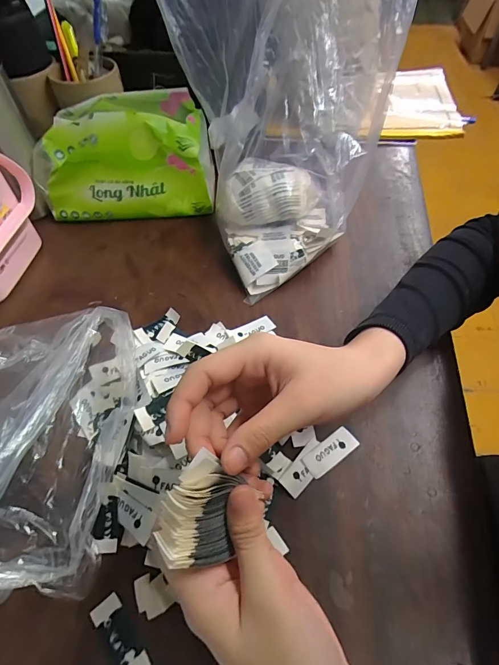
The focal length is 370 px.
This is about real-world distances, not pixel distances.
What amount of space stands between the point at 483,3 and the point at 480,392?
206.6 cm

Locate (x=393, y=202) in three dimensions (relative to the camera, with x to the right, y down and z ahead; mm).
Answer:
(182, -164, 461)

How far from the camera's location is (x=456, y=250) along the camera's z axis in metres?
0.32

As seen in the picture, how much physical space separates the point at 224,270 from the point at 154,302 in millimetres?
84

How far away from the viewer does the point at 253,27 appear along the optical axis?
35.8cm

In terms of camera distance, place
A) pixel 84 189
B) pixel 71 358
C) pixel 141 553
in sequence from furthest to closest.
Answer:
pixel 84 189 > pixel 71 358 > pixel 141 553

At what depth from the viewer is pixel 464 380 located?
1093 millimetres

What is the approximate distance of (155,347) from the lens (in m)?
0.34

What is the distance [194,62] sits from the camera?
377mm

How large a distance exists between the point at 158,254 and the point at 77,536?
0.29 metres

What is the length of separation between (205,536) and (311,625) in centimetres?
6.3

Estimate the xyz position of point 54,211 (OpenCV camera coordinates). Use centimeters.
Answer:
(-23.6, -14.7, 44.4)

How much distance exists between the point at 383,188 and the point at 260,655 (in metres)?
0.48

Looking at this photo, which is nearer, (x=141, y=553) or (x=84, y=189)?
(x=141, y=553)

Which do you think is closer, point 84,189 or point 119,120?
point 119,120

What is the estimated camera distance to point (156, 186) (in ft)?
1.40

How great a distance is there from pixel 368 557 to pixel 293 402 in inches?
5.58

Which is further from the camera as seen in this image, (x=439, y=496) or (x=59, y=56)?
(x=59, y=56)

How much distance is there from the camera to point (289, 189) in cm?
37.2

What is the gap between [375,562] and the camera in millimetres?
252

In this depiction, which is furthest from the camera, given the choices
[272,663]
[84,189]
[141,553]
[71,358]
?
[84,189]

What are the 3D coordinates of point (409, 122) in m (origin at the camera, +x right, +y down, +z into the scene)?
(0.238, -0.311, 0.542)

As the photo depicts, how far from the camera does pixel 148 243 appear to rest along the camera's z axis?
43.3 cm
